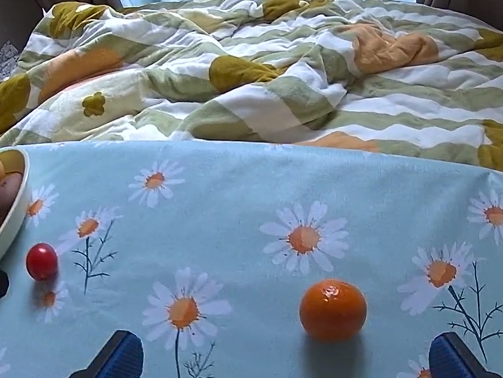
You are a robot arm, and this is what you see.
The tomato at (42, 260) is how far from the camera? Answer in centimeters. Around 23.3 centimeters.
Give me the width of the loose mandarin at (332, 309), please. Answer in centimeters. Around 3.8 centimeters.
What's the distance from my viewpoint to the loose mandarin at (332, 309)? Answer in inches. Around 7.1 inches.
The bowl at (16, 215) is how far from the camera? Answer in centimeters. Around 25.9 centimeters.
